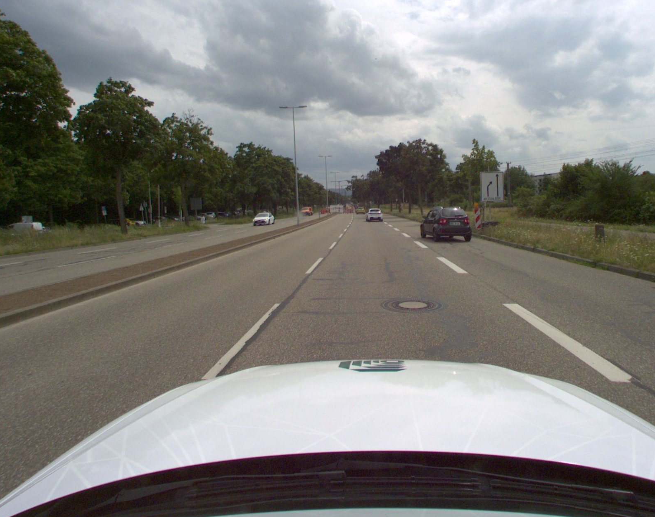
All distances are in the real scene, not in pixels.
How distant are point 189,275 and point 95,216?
60.8m

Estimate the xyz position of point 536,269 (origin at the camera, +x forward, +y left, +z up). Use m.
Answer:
(9.62, -5.23, -0.27)

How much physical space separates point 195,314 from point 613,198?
129 ft

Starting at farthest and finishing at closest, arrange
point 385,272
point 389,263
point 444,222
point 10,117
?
point 10,117, point 444,222, point 389,263, point 385,272

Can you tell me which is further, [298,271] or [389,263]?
[389,263]

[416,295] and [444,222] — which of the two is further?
[444,222]

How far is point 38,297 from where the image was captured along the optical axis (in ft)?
25.2

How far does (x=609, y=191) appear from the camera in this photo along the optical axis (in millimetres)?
34574

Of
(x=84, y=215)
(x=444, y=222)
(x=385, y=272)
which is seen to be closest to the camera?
(x=385, y=272)

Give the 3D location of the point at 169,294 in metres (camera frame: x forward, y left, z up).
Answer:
(8.02, 2.92, -0.64)

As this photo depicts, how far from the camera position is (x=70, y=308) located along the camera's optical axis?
719 cm

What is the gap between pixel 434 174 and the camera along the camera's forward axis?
34021 mm

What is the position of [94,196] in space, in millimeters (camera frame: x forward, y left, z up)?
(59332, 32399, 8893)

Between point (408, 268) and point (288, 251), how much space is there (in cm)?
623

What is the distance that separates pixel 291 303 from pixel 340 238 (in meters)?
13.9

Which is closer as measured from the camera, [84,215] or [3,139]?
[3,139]

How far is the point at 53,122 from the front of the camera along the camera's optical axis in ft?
73.1

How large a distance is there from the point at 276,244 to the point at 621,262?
42.8ft

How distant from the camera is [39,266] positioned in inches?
591

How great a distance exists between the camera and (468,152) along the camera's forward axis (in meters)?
20.3

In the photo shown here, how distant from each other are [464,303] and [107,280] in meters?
7.26

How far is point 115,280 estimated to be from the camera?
358 inches

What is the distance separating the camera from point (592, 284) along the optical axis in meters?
7.72
